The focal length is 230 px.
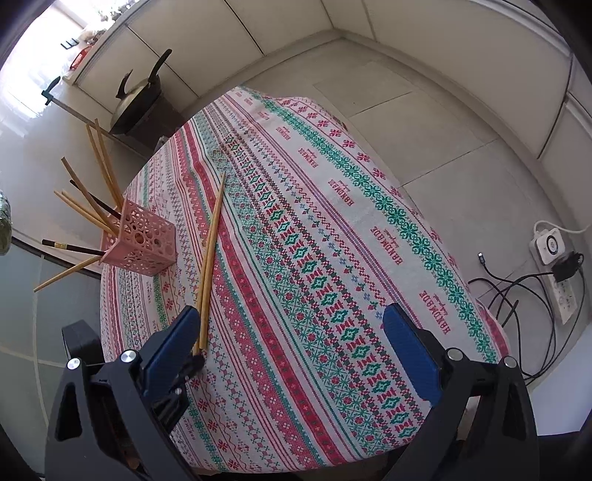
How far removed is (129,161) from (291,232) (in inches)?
42.40

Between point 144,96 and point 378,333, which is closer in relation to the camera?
point 378,333

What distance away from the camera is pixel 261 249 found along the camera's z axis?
0.240 m

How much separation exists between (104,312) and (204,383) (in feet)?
1.181

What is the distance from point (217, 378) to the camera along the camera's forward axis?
21.0cm

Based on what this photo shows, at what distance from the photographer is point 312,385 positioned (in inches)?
6.72

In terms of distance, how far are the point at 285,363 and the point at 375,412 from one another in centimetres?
9.4

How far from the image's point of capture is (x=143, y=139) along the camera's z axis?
2.571ft

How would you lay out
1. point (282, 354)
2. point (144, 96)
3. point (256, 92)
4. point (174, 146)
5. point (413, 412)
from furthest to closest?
point (144, 96)
point (174, 146)
point (256, 92)
point (282, 354)
point (413, 412)

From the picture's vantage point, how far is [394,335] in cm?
9.5

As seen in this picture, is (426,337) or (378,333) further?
(378,333)

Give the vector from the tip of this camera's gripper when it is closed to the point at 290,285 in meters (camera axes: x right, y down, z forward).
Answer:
(-0.003, 0.002, 0.083)

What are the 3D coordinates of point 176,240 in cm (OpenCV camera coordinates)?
(-17.4, -0.7, 31.3)

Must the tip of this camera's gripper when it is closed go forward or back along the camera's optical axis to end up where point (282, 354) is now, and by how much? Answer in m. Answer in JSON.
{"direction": "forward", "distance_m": 0.063}

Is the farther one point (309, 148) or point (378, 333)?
point (309, 148)

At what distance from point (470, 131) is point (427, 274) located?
1.862ft

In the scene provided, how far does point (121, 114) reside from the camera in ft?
1.958

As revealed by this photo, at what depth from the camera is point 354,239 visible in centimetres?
20.1

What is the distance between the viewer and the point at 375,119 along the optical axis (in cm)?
56.0

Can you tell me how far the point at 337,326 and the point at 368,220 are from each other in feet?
0.321

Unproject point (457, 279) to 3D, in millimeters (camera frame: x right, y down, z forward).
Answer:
(137, 29, 152)

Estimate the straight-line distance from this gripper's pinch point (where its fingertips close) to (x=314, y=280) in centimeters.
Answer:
7.8

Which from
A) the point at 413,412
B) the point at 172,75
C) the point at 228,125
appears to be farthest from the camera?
the point at 172,75

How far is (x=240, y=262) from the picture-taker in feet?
0.804

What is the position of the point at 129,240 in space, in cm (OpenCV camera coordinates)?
(-20.1, -0.5, 23.1)

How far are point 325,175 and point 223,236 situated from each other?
0.141 metres

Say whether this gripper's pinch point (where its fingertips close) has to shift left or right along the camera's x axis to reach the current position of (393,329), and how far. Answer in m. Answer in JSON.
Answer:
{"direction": "right", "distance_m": 0.047}
